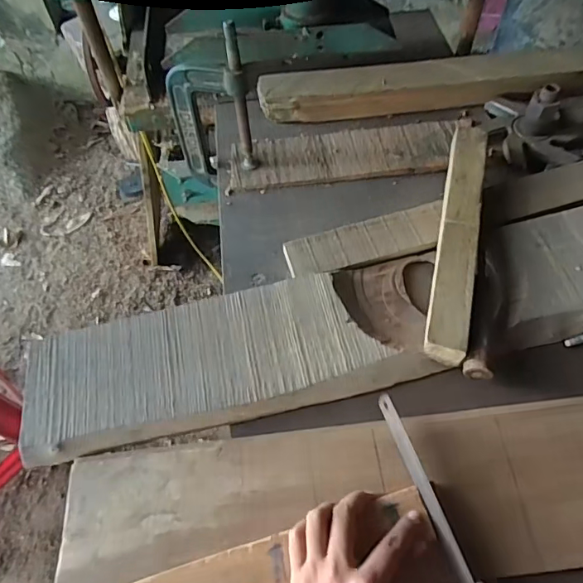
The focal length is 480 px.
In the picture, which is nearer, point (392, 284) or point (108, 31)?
point (392, 284)

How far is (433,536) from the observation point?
0.384m

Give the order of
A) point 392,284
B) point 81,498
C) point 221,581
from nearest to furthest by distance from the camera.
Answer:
point 221,581 → point 81,498 → point 392,284

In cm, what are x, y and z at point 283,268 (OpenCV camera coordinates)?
(-0.9, -2.6, 55.7)

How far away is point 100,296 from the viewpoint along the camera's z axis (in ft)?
4.968

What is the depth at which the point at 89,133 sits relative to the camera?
1.958 metres

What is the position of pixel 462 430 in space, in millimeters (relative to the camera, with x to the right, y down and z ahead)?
(158, 128, 444)

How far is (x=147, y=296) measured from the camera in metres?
1.509

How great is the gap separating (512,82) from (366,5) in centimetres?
25.0

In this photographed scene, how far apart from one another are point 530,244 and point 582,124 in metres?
0.240

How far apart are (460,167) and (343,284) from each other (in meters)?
0.202

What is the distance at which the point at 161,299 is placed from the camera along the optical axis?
59.14 inches

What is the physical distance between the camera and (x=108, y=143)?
1896 mm

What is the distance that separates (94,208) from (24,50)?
671 mm

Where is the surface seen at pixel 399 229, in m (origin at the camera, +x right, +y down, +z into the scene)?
(0.127, -0.072, 0.564)

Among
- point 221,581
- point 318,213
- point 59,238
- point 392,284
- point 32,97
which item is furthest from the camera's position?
point 32,97

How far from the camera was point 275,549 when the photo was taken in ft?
1.258

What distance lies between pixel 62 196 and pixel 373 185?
57.79 inches

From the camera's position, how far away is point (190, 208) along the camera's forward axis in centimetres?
80.8

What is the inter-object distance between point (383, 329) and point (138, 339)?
25.4cm

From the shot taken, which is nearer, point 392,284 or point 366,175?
point 392,284

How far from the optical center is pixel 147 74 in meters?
0.708

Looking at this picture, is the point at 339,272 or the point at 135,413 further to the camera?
the point at 339,272
